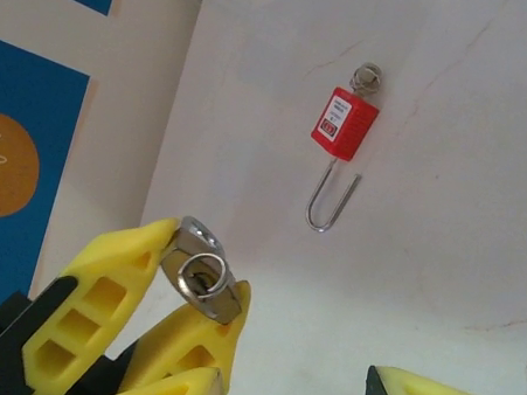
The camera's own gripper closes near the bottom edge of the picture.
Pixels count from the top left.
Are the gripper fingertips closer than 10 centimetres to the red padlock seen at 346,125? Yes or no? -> no
